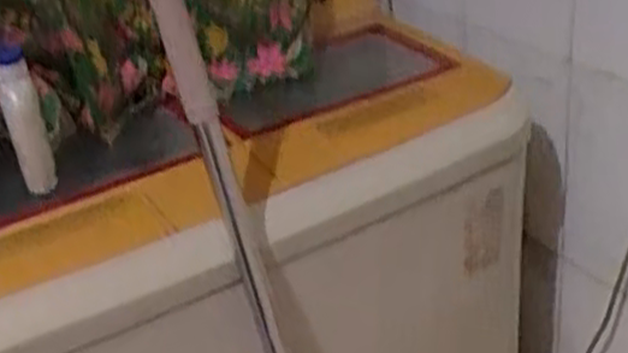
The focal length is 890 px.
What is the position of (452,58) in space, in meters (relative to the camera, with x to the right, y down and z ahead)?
(0.169, -0.143, 1.076)

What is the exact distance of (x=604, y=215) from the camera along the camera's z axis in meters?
1.149

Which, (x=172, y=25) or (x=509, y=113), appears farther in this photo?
(x=509, y=113)

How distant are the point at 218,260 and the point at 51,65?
1.003 feet

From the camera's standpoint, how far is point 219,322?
972 millimetres

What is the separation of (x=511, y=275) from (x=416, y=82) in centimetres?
25.0

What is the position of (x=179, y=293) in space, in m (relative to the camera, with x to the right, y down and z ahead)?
(-0.119, 0.104, 0.799)

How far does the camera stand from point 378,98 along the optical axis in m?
1.006

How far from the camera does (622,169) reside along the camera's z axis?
107.7cm

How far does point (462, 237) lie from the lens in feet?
3.183

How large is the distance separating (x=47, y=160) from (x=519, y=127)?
1.579 ft

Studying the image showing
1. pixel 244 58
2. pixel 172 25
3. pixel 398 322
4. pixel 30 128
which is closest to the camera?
pixel 172 25

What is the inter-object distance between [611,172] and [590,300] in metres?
0.215

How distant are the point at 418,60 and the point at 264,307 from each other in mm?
399

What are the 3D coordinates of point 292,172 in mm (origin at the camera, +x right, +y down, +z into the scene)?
(-25, -4, 1080)

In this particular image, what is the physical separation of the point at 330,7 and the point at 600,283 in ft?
1.729

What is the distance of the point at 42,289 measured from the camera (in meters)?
0.797

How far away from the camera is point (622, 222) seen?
1.138m

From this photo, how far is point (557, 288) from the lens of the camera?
1248 millimetres

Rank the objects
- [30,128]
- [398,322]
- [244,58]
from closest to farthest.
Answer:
[30,128] → [398,322] → [244,58]

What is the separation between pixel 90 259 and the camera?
812mm

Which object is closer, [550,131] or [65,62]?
[65,62]

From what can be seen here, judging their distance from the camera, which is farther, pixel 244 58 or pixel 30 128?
pixel 244 58
